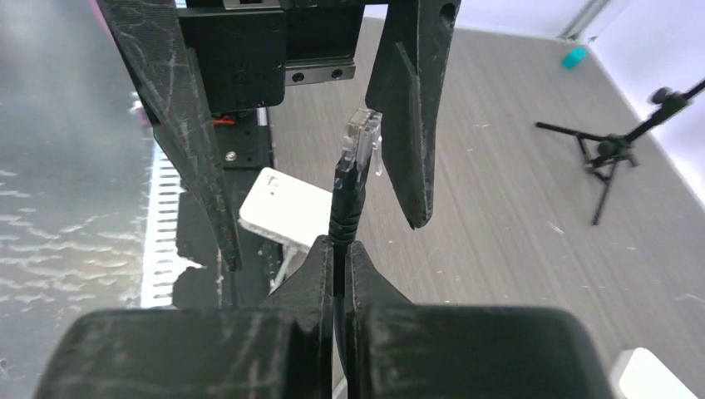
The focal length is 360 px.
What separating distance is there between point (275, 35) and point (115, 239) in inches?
11.73

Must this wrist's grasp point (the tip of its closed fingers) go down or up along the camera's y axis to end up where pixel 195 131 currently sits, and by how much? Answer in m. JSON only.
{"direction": "up", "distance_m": 0.040}

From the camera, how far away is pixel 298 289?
9.0 cm

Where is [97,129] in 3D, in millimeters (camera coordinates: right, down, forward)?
(-280, -84, 398)

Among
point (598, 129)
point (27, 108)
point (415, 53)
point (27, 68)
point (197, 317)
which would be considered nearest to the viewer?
point (197, 317)

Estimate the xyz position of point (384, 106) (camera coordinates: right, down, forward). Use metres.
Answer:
(0.016, -0.042, 0.154)

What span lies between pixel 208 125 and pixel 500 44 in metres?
0.730

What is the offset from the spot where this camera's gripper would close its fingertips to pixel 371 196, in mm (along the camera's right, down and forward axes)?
(31, -27, 293)

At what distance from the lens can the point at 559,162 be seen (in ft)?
1.832

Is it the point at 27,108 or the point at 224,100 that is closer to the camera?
the point at 224,100

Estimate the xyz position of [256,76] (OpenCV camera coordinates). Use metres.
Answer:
(-0.040, -0.056, 0.157)

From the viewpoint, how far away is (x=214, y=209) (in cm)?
11.8

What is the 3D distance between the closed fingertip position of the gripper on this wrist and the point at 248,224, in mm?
244

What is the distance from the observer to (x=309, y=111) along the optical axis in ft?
1.603

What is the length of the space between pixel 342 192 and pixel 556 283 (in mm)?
440

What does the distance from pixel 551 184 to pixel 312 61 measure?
1.573 ft

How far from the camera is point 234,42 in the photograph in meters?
0.140

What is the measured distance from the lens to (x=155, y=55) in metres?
0.103

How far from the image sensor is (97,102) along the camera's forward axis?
0.415 m

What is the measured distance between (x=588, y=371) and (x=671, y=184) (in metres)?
0.773

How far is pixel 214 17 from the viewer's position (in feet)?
0.423

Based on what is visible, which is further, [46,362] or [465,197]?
[465,197]

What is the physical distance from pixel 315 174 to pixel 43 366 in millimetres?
305

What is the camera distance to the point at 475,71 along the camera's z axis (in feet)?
2.057

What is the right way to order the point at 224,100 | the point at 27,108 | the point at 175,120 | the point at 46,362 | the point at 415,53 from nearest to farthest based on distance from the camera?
the point at 175,120, the point at 415,53, the point at 224,100, the point at 46,362, the point at 27,108

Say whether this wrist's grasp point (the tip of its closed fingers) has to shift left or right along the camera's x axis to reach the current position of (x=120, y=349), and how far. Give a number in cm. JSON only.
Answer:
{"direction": "left", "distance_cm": 1.7}

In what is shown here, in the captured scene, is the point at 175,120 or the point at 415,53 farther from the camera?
the point at 415,53
